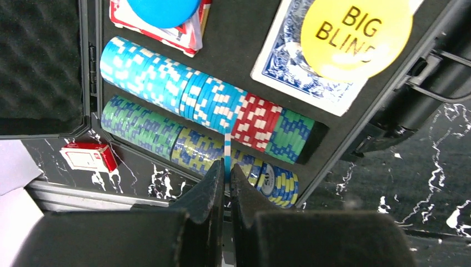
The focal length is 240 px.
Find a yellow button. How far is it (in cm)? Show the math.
Pixel: (355, 30)
Opposite edges: (301, 40), (406, 40)
Size in the image = 406 − 301 = 105 px
Physical size ≈ 5.0 cm
Distance from the camera = focal length × physical size / size in the image = 240 × 5.0 / 105 = 11.4 cm
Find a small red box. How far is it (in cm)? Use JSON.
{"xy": [89, 157], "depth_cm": 32.2}
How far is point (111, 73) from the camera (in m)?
0.18
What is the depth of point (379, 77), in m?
0.14
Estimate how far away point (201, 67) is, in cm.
17.3
